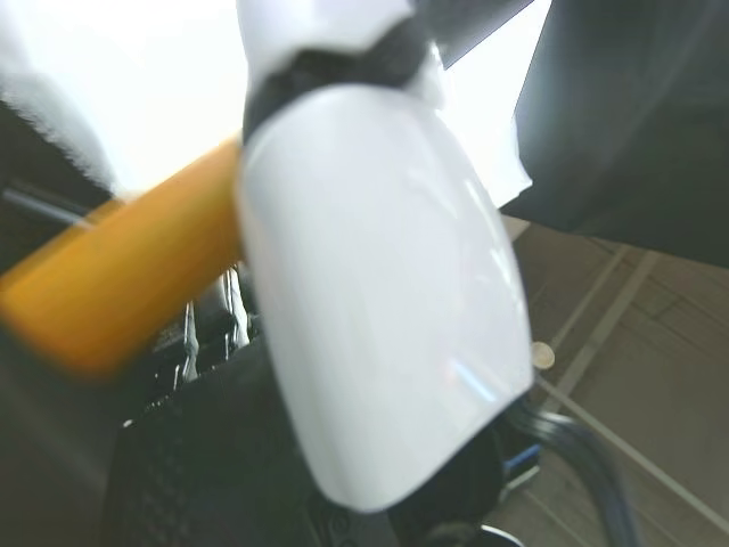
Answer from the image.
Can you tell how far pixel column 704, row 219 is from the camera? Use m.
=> Roughly 1.037 meters.
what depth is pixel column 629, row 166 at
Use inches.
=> Roughly 36.3 inches.
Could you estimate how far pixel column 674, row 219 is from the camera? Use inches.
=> Roughly 41.5 inches.
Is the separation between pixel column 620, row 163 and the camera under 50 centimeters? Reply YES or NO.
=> NO.
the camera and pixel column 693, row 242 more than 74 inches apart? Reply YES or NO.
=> NO.
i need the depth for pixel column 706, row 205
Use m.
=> Roughly 0.993 meters.
